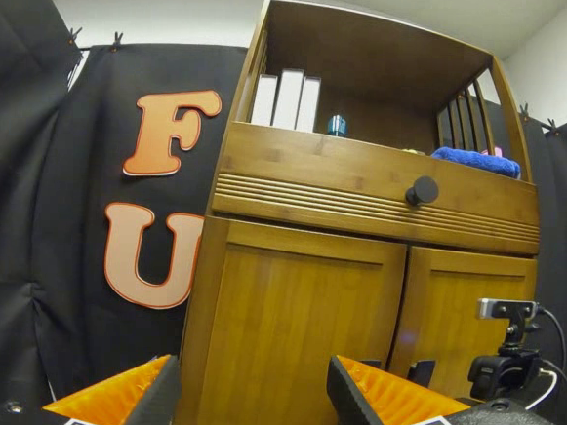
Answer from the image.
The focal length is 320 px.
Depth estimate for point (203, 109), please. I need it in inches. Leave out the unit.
30.8
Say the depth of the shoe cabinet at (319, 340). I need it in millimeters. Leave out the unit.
361
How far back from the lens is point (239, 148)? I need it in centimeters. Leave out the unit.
39.4
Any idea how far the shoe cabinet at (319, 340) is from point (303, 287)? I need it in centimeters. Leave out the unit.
8.3
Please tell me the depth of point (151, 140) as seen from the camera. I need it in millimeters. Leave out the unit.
754
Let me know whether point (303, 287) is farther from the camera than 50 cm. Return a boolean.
False
